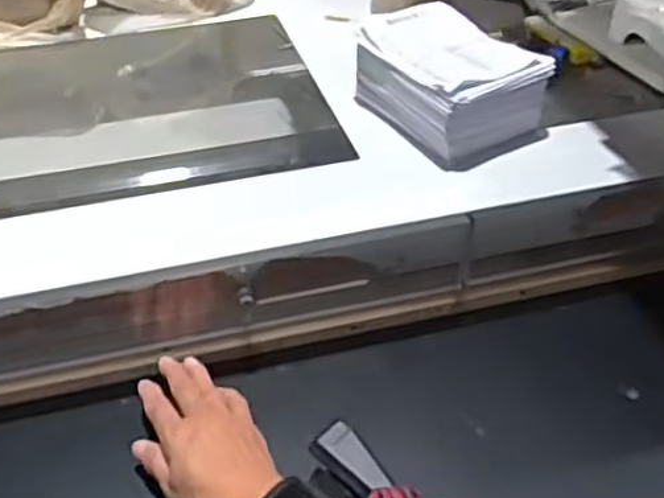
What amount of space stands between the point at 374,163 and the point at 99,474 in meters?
0.358

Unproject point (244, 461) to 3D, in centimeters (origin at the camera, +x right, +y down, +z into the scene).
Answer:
(-5.9, 13.9, 54.8)

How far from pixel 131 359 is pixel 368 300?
0.661 ft

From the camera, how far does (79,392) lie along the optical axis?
658mm

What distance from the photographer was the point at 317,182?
0.780 meters

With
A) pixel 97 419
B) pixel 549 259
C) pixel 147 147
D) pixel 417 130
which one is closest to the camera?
pixel 97 419

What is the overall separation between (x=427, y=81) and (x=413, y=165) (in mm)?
82

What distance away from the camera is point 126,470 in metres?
0.598

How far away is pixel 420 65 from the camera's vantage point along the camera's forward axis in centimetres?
71.4

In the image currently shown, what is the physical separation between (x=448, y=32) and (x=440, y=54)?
31 millimetres

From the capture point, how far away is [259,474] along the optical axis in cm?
54.1

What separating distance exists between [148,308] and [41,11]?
17.24 inches

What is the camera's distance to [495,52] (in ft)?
2.370

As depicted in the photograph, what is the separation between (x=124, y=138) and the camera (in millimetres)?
969

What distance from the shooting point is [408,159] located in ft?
2.413

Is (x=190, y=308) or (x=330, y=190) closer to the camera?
(x=190, y=308)

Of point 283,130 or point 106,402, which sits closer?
point 106,402

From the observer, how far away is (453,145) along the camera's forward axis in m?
0.688

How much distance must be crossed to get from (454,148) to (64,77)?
49.5 cm

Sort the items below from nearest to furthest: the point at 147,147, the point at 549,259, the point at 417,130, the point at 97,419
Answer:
the point at 97,419 → the point at 417,130 → the point at 549,259 → the point at 147,147

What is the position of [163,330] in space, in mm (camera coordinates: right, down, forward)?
(-139, 65, 661)

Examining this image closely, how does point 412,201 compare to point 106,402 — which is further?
point 412,201

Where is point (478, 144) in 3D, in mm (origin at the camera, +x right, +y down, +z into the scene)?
(124, -91, 695)
